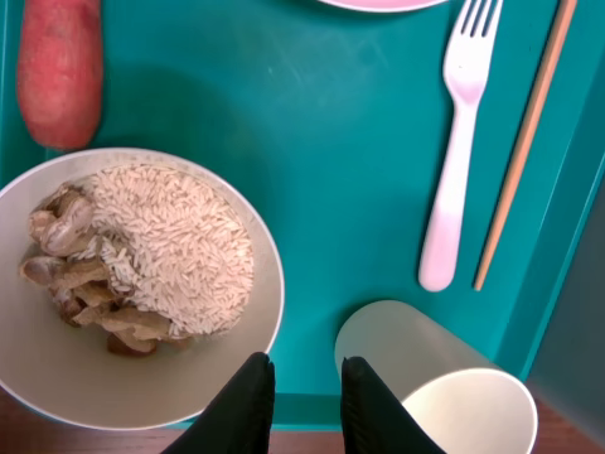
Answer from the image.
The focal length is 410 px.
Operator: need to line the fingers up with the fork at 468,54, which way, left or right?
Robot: right
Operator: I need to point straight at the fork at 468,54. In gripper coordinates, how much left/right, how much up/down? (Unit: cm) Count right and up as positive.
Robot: 8, 6
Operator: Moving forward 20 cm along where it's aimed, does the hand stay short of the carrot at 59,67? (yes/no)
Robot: no
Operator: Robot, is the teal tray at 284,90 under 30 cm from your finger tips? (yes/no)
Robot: yes
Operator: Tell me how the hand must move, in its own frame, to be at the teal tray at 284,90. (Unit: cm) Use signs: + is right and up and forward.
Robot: -1, 5, 13
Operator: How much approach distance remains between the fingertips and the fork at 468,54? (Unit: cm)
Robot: 15
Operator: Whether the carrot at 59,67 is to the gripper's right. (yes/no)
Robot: no
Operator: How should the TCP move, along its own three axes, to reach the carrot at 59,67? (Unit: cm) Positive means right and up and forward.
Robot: -9, 6, 9
